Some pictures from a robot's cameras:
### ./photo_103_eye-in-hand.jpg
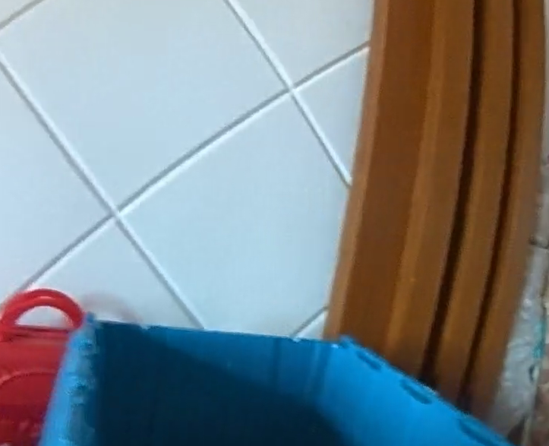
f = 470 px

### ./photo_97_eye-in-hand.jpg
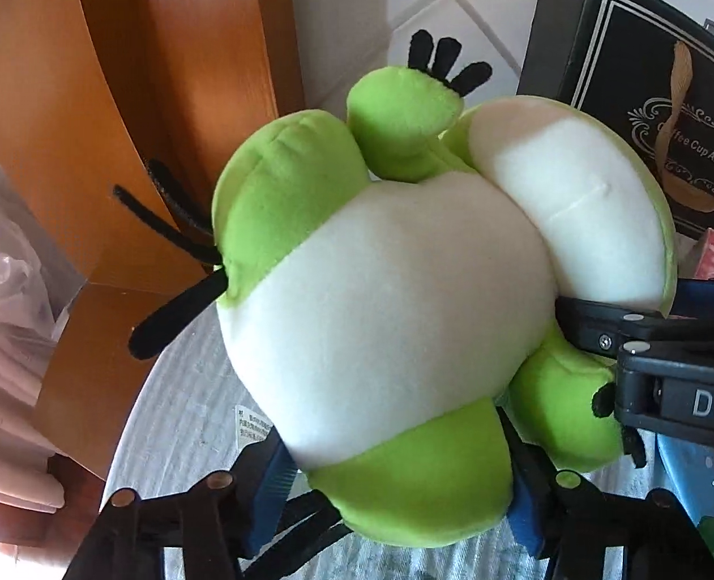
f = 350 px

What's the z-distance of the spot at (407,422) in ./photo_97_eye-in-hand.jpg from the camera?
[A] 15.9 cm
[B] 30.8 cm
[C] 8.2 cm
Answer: C
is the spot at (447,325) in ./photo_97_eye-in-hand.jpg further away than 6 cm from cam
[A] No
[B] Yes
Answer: B
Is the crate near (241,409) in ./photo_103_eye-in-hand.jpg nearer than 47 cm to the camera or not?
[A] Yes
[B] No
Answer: B
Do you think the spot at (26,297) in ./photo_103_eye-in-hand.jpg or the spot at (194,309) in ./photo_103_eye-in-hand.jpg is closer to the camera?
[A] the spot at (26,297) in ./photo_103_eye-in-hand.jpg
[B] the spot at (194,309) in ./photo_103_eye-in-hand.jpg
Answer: A
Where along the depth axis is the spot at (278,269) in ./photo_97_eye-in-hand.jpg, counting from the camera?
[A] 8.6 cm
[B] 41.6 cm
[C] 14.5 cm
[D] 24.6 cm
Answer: A
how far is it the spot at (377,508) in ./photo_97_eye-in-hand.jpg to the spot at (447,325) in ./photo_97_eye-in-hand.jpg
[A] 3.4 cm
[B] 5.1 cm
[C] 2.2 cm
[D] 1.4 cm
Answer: B
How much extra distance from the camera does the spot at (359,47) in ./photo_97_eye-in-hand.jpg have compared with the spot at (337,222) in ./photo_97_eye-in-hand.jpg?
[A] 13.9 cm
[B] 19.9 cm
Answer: B
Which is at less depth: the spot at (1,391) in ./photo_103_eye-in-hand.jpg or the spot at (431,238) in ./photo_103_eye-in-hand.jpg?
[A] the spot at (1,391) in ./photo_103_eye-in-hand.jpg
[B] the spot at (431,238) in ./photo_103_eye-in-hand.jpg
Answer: A
